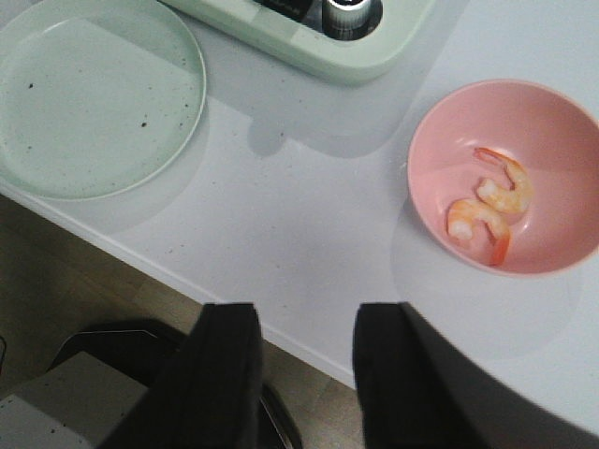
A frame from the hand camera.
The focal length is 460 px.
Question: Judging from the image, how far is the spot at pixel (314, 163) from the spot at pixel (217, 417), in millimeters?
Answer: 300 millimeters

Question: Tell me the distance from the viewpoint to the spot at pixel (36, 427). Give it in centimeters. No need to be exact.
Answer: 67 centimeters

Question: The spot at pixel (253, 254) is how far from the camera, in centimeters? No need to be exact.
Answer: 34 centimeters

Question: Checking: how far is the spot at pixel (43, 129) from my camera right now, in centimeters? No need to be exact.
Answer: 37 centimeters

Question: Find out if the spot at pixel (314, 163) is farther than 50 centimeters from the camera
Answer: No

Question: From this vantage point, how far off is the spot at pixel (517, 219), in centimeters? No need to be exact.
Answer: 33 centimeters

